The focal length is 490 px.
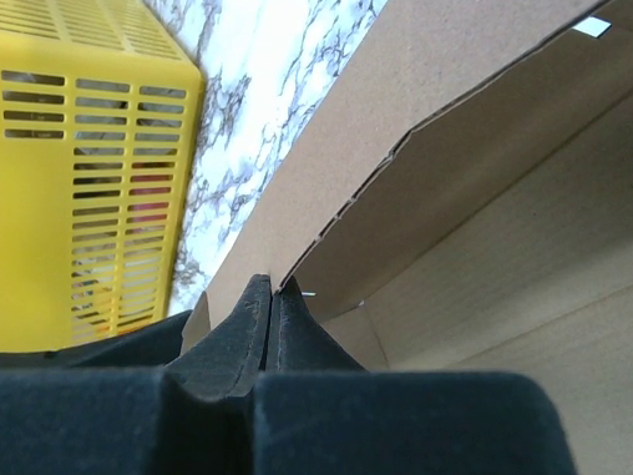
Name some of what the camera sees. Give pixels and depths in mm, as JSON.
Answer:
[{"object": "raised panel", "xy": [430, 59], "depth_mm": 100}]

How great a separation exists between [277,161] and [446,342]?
0.176 metres

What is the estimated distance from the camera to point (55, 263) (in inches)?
17.65

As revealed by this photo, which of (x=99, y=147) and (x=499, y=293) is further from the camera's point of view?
(x=99, y=147)

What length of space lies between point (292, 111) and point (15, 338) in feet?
1.216

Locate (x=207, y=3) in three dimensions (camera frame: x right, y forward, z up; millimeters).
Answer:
(-95, 416, 205)

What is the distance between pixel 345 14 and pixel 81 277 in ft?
1.199

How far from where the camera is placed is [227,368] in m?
0.081

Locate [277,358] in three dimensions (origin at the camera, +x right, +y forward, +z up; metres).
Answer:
(-0.007, 0.086, -0.021)

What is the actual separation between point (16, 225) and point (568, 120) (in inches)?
16.31

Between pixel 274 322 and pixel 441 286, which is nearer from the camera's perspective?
pixel 274 322

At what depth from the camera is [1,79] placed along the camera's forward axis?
0.330 metres

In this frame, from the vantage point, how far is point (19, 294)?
444mm

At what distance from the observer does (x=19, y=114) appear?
35.0cm

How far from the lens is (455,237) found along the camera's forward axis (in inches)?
8.30

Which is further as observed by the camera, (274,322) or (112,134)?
(112,134)

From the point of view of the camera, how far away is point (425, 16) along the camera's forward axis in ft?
0.338

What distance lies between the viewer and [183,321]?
267mm
